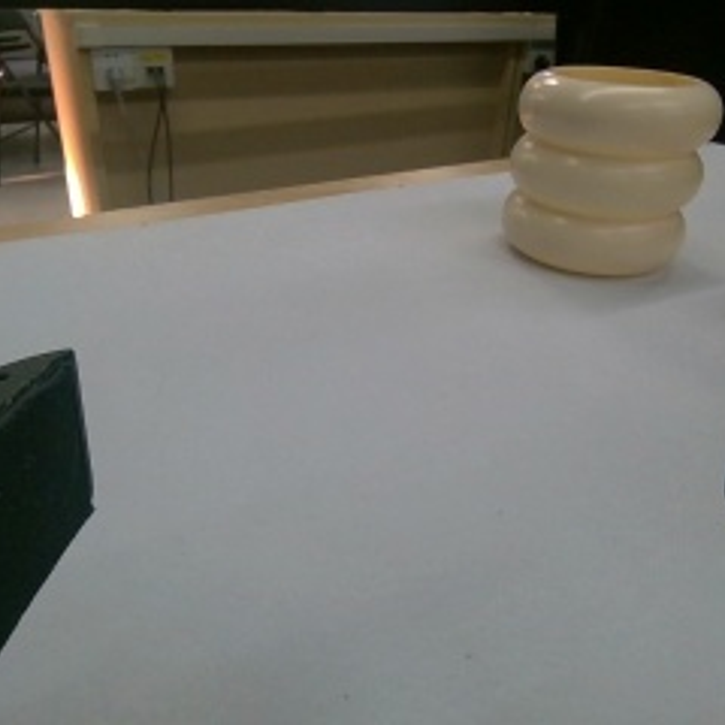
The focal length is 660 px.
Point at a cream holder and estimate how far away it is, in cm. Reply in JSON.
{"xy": [620, 122], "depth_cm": 31.9}
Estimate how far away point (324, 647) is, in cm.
16.0
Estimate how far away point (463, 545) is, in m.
0.191
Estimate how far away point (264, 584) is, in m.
0.177
